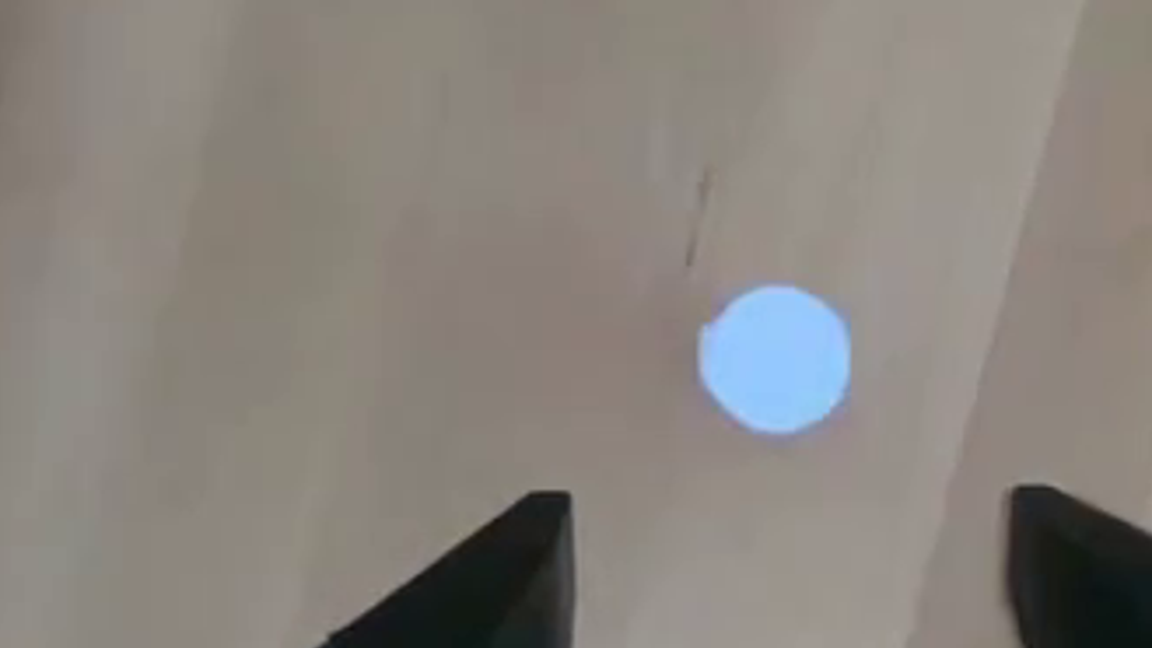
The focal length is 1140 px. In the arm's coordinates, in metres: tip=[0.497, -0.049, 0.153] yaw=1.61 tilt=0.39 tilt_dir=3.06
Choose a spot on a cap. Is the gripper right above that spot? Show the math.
Cap: at (775, 362)
Spot straight below the gripper: (691, 461)
Error right in the image ≈ 0.012 m
Error up in the image ≈ 0.022 m
Image right, in the arm's axes = (cos(yaw), sin(yaw)) = (cos(1.61), sin(1.61)) = (-0.039, 0.999)
Image up, in the arm's axes = (-sin(yaw), cos(yaw)) = (-0.999, -0.039)
Move = error right × image right + error up × image up = 0.012 × (-0.039, 0.999) + 0.022 × (-0.999, -0.039) = (-0.022, 0.011) m
New position = tip + move = (0.497, -0.049) + (-0.022, 0.011) = (0.475, -0.038) m
Length of the move = √((-0.022)² + 0.011²) = 0.025 m
Lined up (within 0.02 m)? 0.025 ≥ 0.02, so no
